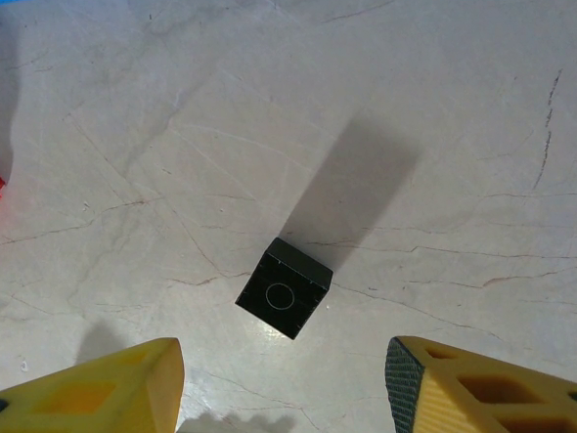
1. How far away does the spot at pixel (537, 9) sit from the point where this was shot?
Approximately 0.140 m
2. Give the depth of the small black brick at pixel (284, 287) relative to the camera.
Approximately 0.169 m
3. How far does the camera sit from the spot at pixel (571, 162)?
Approximately 0.152 m
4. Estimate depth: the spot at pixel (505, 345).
Approximately 0.179 m
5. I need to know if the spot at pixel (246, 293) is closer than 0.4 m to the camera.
Yes
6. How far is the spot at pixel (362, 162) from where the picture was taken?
Approximately 0.169 m
